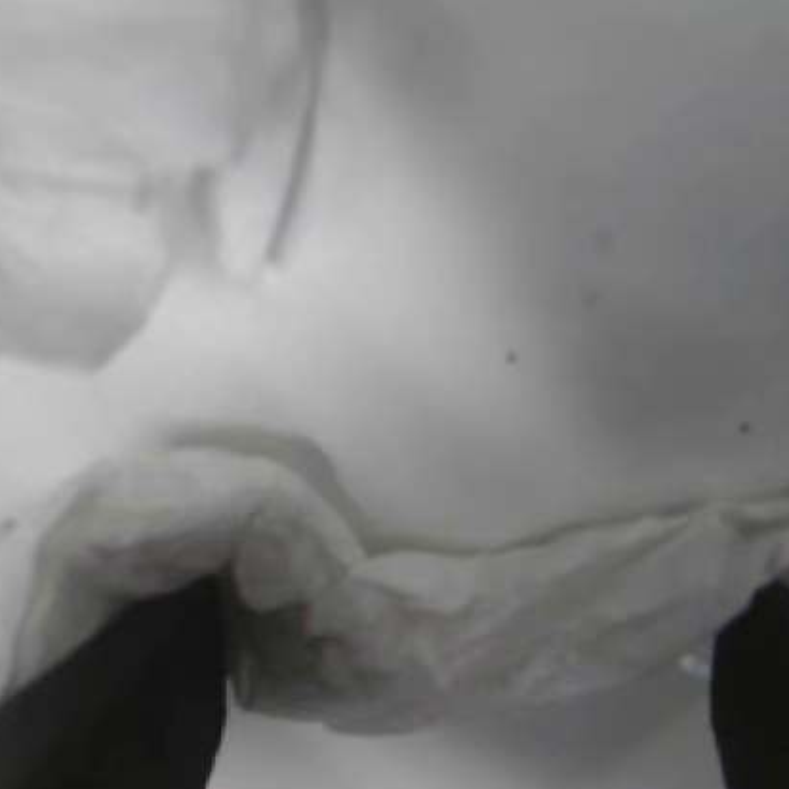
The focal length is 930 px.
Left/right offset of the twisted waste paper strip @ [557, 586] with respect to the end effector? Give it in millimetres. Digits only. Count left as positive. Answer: -11
